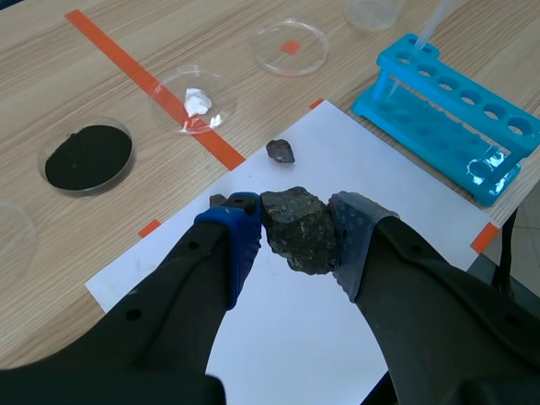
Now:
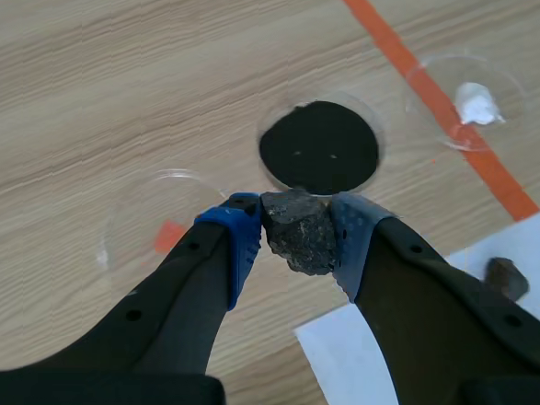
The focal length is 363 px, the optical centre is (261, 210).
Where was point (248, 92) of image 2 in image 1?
[33, 133]
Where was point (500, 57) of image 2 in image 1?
[216, 67]
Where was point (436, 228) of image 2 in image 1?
[178, 189]
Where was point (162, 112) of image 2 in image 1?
out of view
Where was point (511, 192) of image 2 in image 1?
[227, 153]
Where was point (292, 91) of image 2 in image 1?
[67, 124]
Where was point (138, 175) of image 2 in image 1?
out of view
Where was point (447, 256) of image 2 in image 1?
[186, 205]
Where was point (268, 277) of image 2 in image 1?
[61, 256]
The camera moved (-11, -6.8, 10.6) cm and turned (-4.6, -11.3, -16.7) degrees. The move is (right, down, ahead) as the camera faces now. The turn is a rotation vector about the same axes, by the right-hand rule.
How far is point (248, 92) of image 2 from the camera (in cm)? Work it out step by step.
Match in image 1: (33, 133)
Lens distortion: small
With the camera's turn undone = (33, 133) rotated by (4.6, 11.3, 16.7) degrees = (150, 62)
Parallax in x = 150 - 248 = -98 px
Pixels from centre = 150 - 261 = -111 px
Depth = (focal length × move right - pixels from centre × move ahead) / parallax = (363 × (-11) - (-111) × 10.6) / (-98) = (-3993 - (-1176.6)) / (-98) = -2816.4 / (-98) = 28.7 cm
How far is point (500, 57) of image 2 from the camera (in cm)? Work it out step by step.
Match in image 1: (216, 67)
Lens distortion: small
With the camera's turn undone = (216, 67) rotated by (4.6, 11.3, 16.7) degrees = (336, 35)
Parallax in x = 336 - 500 = -164 px
Pixels from centre = 336 - 261 = 75 px
Depth = (focal length × move right - pixels from centre × move ahead) / parallax = (363 × (-11) - 75 × 10.6) / (-164) = (-3993 - 795) / (-164) = -4788 / (-164) = 29.2 cm
